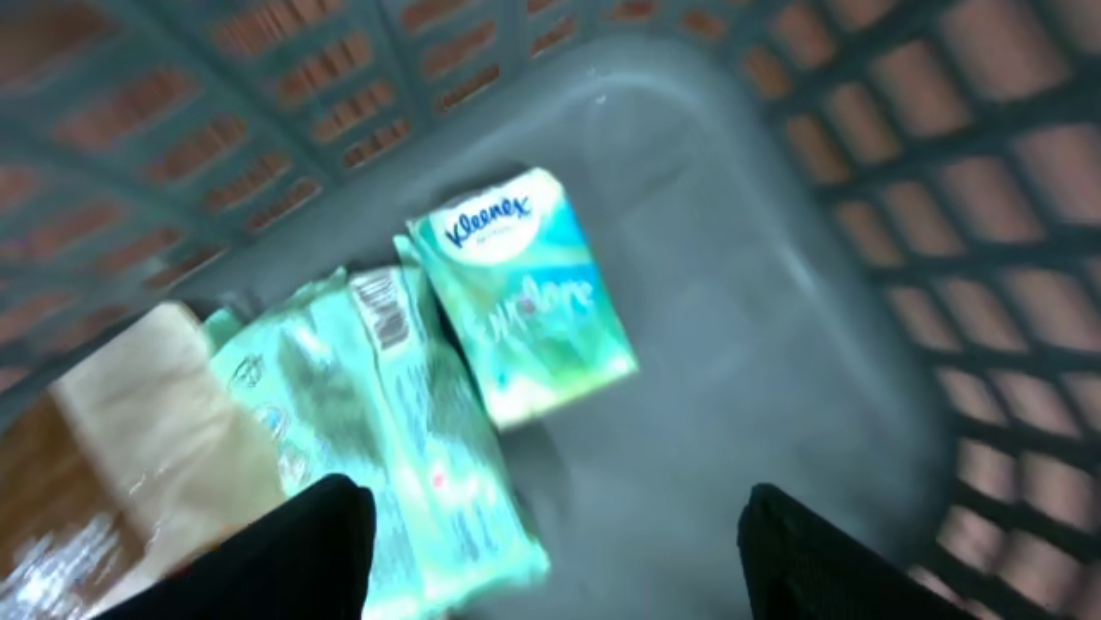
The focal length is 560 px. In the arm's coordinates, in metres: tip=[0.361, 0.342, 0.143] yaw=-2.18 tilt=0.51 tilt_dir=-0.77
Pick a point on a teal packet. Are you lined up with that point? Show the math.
Teal packet: at (499, 247)
Going straight down, the gripper lands at: (526, 429)
Gap right in the image ≈ -0.010 m
Gap up in the image ≈ 0.058 m
Image right, in the arm's axes = (cos(yaw), sin(yaw)) = (cos(-2.18), sin(-2.18)) = (-0.572, -0.820)
Image up, in the arm's axes = (-sin(yaw), cos(yaw)) = (0.820, -0.572)
Move = gap right × image right + gap up × image up = -0.010 × (-0.572, -0.820) + 0.058 × (0.820, -0.572) = (0.053, -0.025) m
Goal = tip + move = (0.361, 0.342) + (0.053, -0.025) = (0.414, 0.317) m
Length of the move = √(0.053² + (-0.025)²) = 0.059 m
Lined up (within 0.02 m)? 0.059 ≥ 0.02, so no
